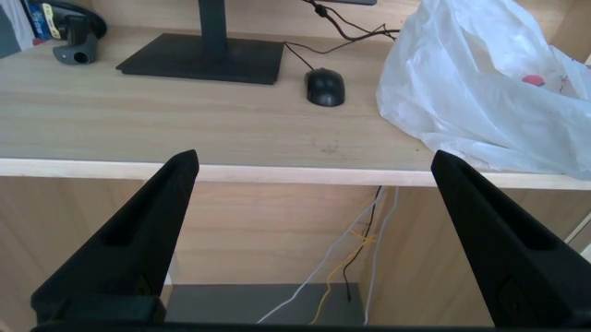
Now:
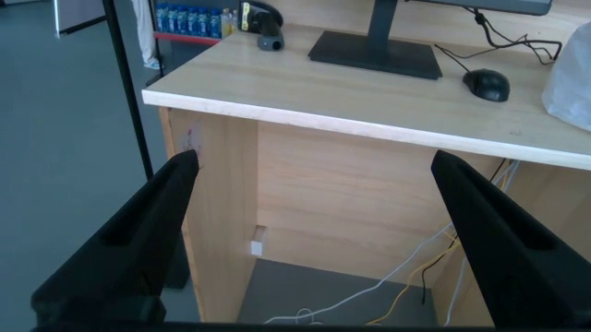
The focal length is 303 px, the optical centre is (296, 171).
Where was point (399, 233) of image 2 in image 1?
[313, 236]
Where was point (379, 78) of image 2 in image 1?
[199, 90]
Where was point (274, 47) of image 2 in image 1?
[78, 60]
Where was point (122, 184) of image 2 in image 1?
hidden
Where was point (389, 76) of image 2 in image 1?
[213, 85]
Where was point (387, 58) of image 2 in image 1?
[220, 63]
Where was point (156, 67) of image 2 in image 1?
hidden
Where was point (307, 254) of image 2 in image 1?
[225, 271]
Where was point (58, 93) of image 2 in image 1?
out of view
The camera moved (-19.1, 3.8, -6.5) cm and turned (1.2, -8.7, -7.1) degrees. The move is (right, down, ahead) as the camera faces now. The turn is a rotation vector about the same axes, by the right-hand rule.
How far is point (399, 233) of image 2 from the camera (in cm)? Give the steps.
In image 1: (313, 236)
Lens distortion: small
Corrected for the turn = (313, 236) rotated by (-1.2, 8.7, 7.1) degrees = (351, 248)
Disparity in x = 351 - 399 = -48 px
Pixels from centre = 351 - 296 = 55 px
Depth = (focal length * move right - pixels from centre * move ahead) / disparity = (303 * (-19.1) - 55 * (-6.5)) / (-48) = (-5787.3 - (-357.5)) / (-48) = -5429.8 / (-48) = 113.1 cm
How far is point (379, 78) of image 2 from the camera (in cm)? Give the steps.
In image 1: (199, 90)
Lens distortion: small
Corrected for the turn = (199, 90) rotated by (-1.2, 8.7, 7.1) degrees = (258, 91)
Disparity in x = 258 - 379 = -121 px
Pixels from centre = 258 - 296 = -38 px
Depth = (focal length * move right - pixels from centre * move ahead) / disparity = (303 * (-19.1) - (-38) * (-6.5)) / (-121) = (-5787.3 - 247) / (-121) = -6034.3 / (-121) = 49.9 cm
